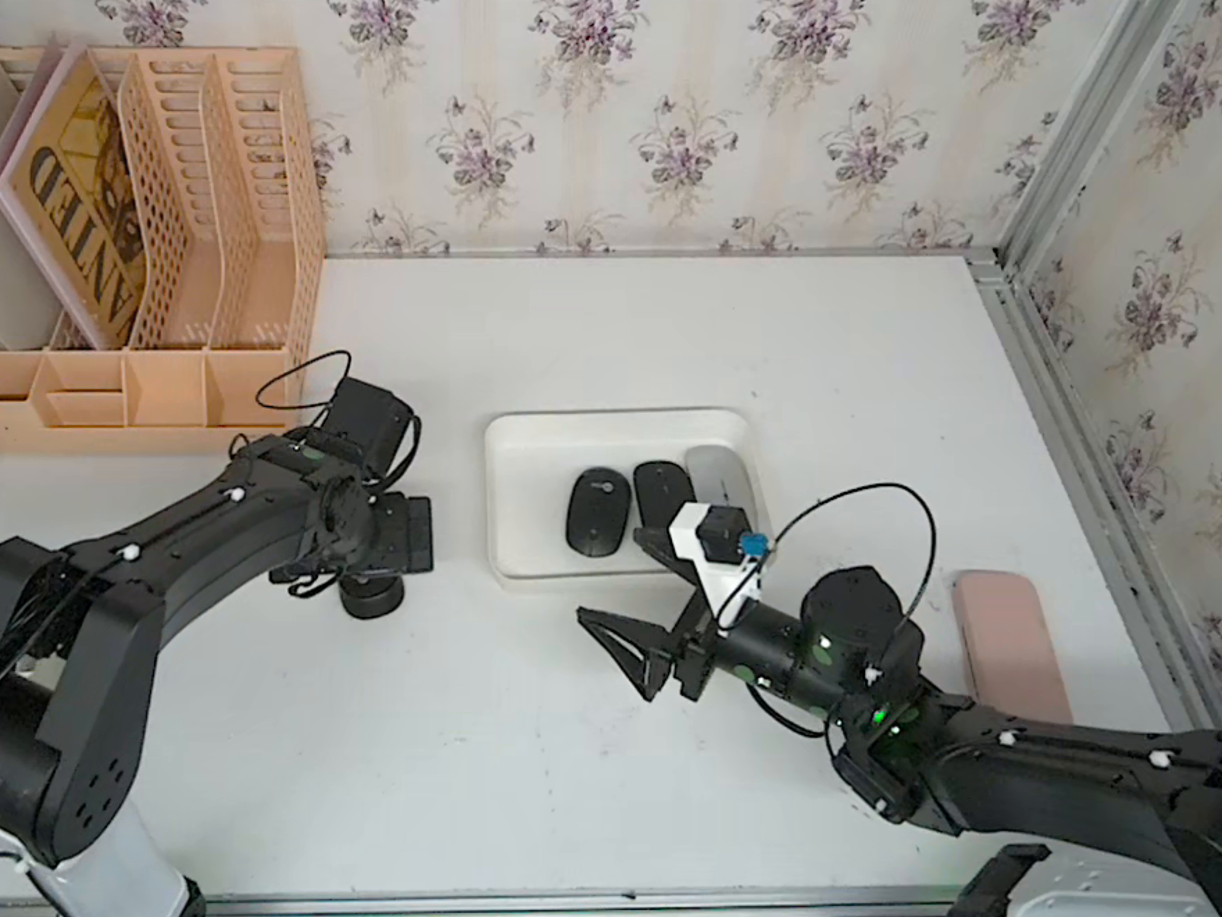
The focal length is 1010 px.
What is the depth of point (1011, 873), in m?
0.67
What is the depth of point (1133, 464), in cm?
107.3
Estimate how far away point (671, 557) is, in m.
0.81
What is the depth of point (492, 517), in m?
1.00
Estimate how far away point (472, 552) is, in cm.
98.4
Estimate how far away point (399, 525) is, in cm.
84.5
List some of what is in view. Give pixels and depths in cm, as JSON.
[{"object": "yellow cover book", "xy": [70, 182], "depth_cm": 96.6}, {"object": "peach desk file organizer", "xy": [125, 246], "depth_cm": 106.6}]
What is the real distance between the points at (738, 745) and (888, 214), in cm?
68.1
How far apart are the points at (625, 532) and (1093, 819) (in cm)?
48.9
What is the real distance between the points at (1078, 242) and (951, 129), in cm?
20.1
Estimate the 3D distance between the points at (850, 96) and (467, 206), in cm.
45.0
